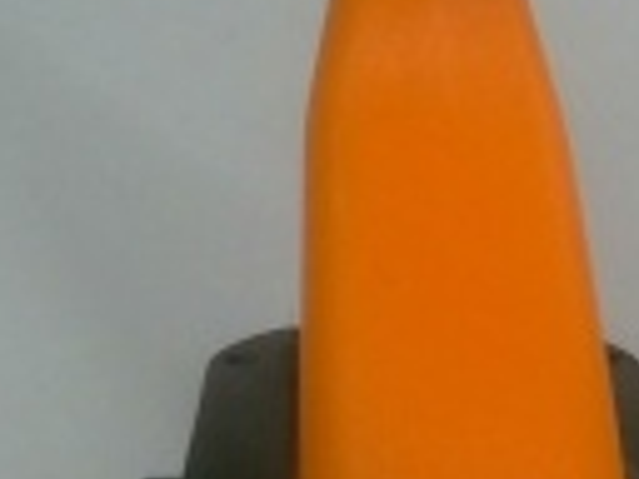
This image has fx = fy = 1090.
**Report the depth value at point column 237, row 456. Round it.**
The depth is 3 in.

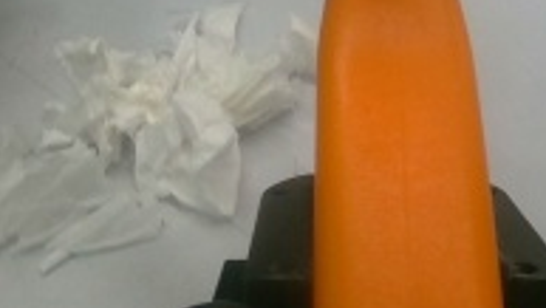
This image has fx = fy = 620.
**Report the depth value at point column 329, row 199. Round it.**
The depth is 3 in.

